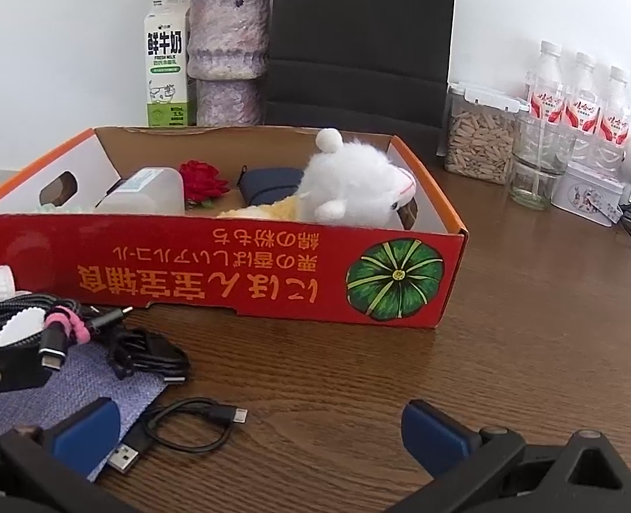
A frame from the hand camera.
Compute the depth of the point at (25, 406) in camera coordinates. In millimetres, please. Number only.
178

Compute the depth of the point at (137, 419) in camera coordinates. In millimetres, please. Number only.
187

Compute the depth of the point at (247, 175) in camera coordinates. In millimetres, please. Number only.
418

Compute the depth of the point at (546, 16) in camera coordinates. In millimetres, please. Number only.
530

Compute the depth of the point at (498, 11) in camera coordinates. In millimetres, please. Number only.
552

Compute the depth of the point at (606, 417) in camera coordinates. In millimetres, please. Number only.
218

